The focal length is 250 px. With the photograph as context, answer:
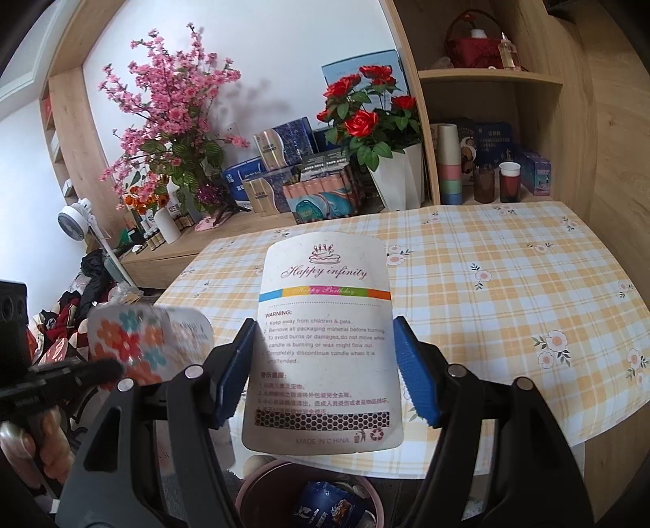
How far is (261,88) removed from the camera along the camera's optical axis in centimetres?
86.1

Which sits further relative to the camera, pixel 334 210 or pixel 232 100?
pixel 232 100

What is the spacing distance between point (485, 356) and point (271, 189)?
0.870 m

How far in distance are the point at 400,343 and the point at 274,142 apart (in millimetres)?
893

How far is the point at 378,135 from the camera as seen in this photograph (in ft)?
1.787

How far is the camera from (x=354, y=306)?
0.114 meters

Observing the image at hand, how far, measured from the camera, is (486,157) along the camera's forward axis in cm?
69.7

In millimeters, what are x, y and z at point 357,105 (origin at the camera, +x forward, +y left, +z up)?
(524, -77, 377)

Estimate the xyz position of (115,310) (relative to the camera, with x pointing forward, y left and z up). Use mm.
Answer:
(134, 155, -36)

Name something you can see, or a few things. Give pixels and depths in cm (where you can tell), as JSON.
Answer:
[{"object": "yellow checked cloth", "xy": [508, 284], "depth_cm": 33.4}, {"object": "pinkish-brown trash bin", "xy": [260, 483]}]

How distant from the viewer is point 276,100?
88.2 cm

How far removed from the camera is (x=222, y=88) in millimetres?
889

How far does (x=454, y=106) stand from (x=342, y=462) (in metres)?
1.013

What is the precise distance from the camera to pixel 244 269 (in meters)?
0.623

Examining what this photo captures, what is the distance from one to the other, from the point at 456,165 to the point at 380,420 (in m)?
0.660

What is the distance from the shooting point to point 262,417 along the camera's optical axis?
0.276 feet

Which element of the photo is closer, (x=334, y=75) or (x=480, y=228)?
(x=480, y=228)

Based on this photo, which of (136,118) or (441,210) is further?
(136,118)
